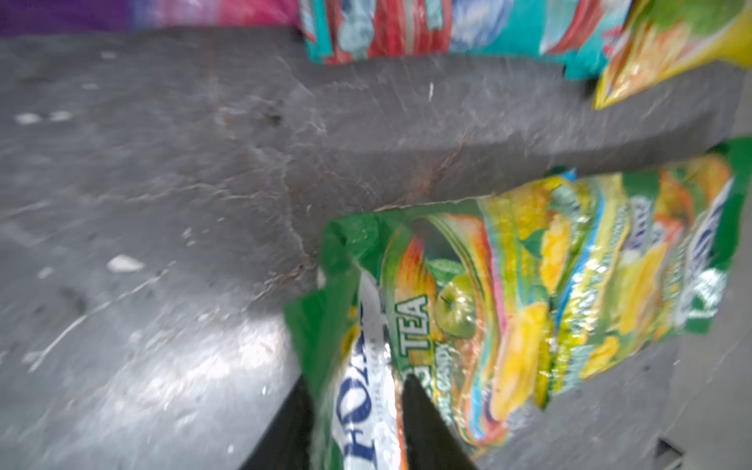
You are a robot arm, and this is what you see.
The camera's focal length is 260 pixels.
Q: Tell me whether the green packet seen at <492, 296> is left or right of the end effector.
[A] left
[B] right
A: B
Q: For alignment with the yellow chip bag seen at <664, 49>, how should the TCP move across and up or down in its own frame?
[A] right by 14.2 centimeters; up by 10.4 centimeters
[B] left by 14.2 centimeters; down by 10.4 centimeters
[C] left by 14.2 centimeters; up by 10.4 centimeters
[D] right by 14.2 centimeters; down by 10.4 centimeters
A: A
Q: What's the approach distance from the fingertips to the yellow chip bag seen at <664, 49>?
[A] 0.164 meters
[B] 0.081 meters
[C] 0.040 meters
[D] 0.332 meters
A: B
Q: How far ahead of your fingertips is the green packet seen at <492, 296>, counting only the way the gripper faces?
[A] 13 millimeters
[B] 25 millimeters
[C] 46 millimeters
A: A
